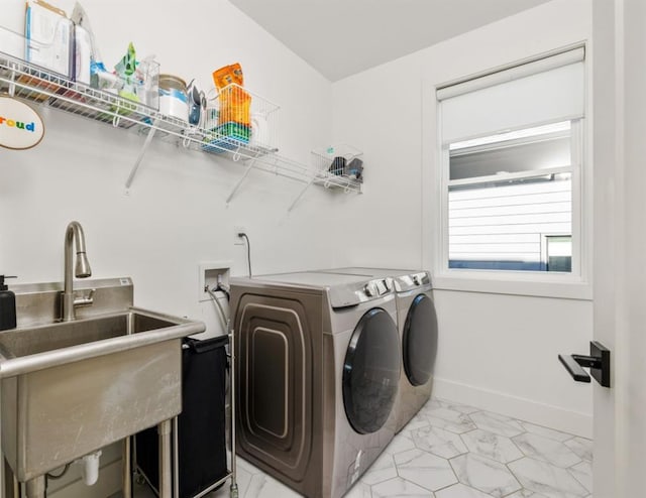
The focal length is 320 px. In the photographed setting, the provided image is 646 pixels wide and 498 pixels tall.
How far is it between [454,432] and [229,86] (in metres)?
2.35

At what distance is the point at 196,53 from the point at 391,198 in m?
1.67

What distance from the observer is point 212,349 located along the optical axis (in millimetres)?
1356

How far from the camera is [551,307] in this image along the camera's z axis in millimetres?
2014

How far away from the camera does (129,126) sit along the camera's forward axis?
147 centimetres

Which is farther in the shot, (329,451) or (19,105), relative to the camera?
(329,451)

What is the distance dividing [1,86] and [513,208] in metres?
2.74

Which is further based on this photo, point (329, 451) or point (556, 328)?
point (556, 328)

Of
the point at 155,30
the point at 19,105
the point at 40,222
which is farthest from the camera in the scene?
the point at 155,30

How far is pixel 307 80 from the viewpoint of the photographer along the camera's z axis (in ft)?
8.74

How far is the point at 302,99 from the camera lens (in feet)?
8.56

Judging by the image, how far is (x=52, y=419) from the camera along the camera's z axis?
784 millimetres

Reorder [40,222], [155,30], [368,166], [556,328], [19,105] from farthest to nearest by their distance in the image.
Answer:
[368,166]
[556,328]
[155,30]
[40,222]
[19,105]

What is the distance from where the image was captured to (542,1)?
2.00 metres

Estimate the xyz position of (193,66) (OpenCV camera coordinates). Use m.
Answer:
(-0.73, -1.02, 1.77)

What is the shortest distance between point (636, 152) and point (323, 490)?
1537 millimetres

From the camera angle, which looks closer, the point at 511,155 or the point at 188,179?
the point at 188,179

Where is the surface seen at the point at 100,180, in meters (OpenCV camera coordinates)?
(-0.99, -0.30, 1.41)

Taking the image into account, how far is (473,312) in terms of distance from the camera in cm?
227

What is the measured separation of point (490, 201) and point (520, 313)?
0.81 meters

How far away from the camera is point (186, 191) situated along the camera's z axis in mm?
1733

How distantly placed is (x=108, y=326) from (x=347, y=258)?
6.28ft

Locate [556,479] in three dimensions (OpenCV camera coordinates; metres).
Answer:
(1.15, 1.13, 1.55)
